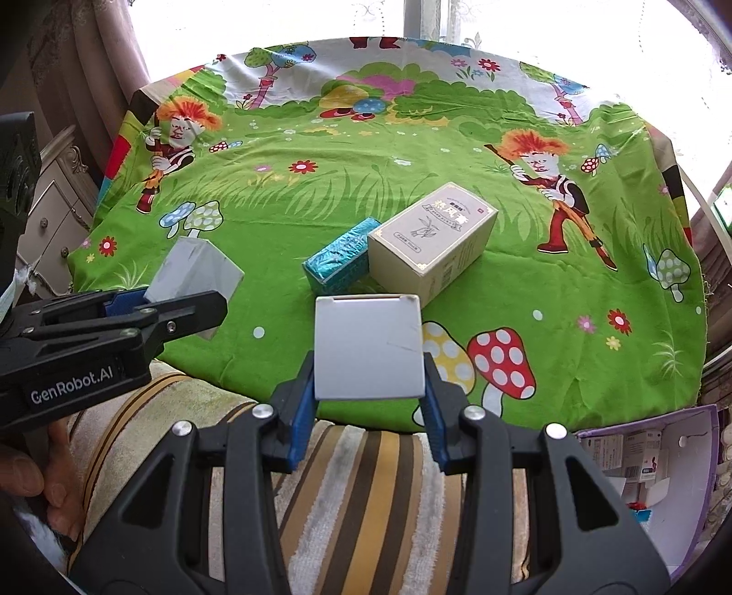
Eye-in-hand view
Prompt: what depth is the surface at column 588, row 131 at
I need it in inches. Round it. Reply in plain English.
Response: The surface at column 588, row 131 lies at roughly 12 in from the camera.

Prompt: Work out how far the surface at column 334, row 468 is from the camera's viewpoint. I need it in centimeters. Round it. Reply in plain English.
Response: The estimated depth of the surface at column 334, row 468 from the camera is 11 cm.

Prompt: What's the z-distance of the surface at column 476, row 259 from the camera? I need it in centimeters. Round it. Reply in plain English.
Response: Looking through the camera, the surface at column 476, row 259 is about 24 cm away.

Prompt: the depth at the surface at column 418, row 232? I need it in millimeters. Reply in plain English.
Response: The z-distance from the camera to the surface at column 418, row 232 is 190 mm.

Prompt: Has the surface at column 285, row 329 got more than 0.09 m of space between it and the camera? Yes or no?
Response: yes

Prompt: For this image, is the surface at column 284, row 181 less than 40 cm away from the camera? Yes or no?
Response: yes

